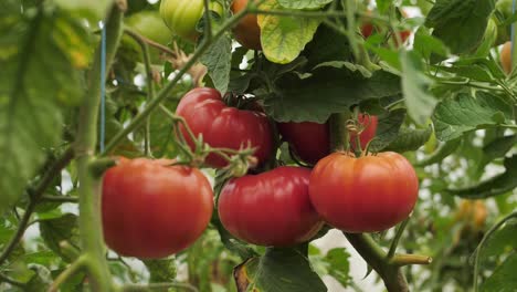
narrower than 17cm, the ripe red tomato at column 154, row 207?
yes
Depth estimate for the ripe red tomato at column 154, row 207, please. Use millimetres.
915mm
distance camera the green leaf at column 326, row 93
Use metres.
1.167m
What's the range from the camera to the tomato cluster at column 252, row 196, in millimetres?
1152mm
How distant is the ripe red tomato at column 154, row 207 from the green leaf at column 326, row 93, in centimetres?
30.7cm
